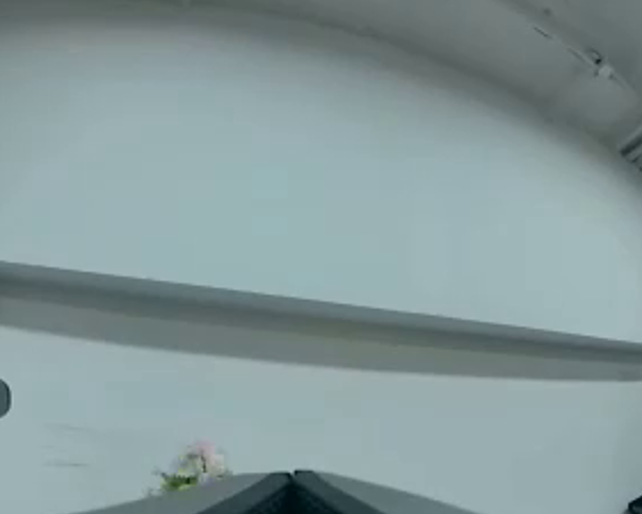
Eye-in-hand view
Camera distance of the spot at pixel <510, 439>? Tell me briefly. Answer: That's 3.6 ft.
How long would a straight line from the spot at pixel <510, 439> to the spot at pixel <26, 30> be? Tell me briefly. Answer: About 9.4 ft.
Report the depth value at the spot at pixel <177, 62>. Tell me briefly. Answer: That's 4.4 ft.
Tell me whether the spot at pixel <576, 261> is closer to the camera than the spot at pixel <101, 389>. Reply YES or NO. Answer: NO
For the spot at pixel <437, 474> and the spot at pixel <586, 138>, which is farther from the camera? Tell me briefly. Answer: The spot at pixel <586, 138> sits farther back.
